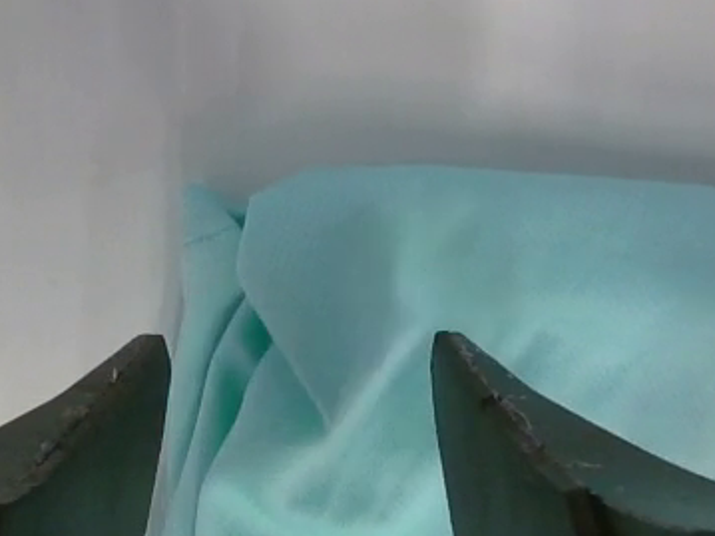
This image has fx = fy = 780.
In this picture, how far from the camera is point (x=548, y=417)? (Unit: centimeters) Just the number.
10.2
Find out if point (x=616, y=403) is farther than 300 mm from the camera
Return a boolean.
false
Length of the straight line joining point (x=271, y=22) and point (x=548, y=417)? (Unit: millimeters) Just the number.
112
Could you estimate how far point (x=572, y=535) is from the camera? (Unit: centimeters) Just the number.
7.5
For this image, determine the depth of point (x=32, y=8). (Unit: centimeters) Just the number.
16.3
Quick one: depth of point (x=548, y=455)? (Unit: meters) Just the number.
0.089
